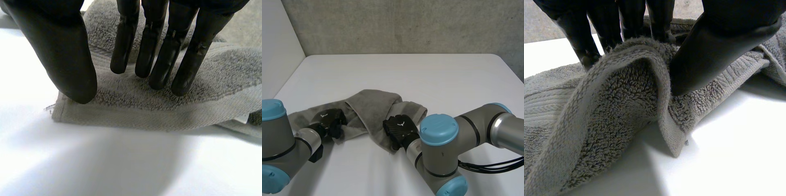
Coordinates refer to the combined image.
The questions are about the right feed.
Prompt: What is the true 3D distance from the spot at (524, 55) to the spot at (525, 54)? Report lengths in meters.
Response: 0.008

Prompt: between the spot at (526, 51) and the spot at (538, 19) which is further from camera
Response: spot at (538, 19)

Prompt: Which is closer to the camera if you compare the spot at (697, 8) and the spot at (524, 55)?
Response: spot at (524, 55)

Prompt: i need the depth for the spot at (532, 35)
Report lengths in meters.
Response: 0.555

